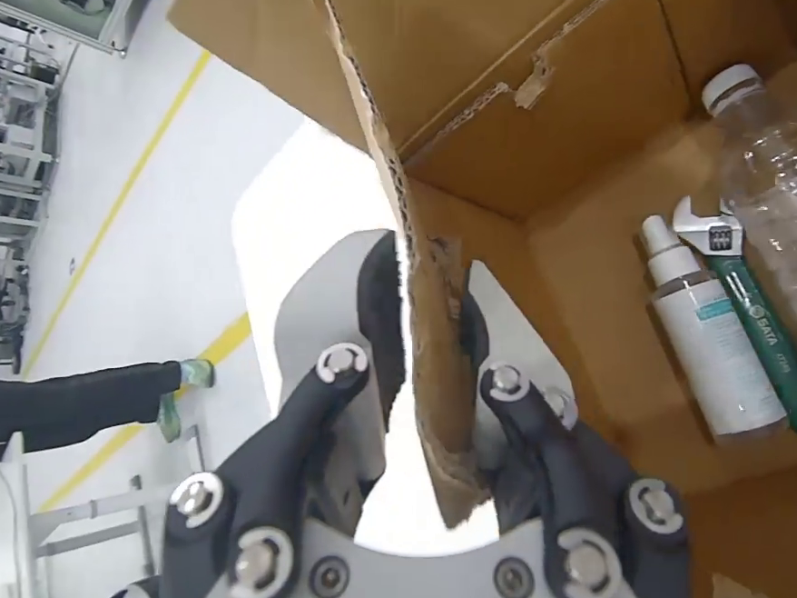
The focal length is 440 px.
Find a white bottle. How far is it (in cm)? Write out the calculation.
Location: (737, 399)
Opposite edges: (647, 218), (753, 431)
Size in the image = √((753 - 647)² + (431 - 218)²) = 238 px
Real size ≈ 13.0 cm
Distance from the camera = focal length × real size / size in the image = 440 × 13.0 / 238 = 24.0 cm
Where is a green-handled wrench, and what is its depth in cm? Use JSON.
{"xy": [717, 239], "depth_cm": 24.0}
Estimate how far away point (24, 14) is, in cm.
245.4
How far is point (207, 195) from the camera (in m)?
1.911
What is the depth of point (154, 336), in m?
2.110
